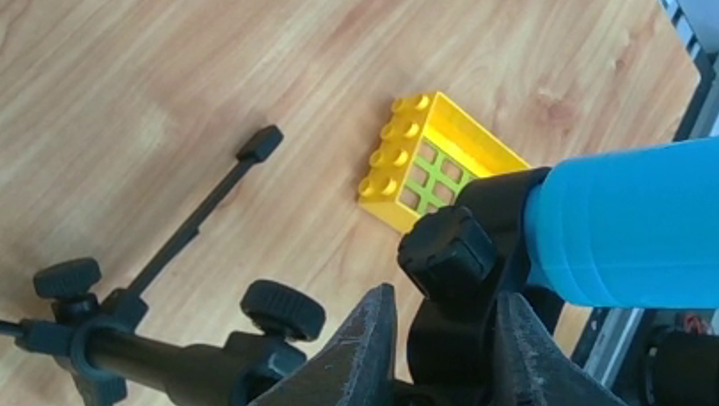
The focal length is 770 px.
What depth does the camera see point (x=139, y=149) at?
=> Approximately 33.1 cm.
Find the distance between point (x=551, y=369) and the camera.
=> Approximately 10.0 cm.
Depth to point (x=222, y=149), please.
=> Approximately 35.4 cm.
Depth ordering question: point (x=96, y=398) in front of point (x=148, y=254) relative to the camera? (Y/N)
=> Y.
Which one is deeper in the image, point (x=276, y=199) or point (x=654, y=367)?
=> Point (x=654, y=367).
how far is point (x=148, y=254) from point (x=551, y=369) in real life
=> Approximately 25.8 cm.
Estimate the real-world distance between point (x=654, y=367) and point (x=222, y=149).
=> Approximately 34.0 cm.
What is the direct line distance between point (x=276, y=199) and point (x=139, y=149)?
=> Approximately 6.7 cm.
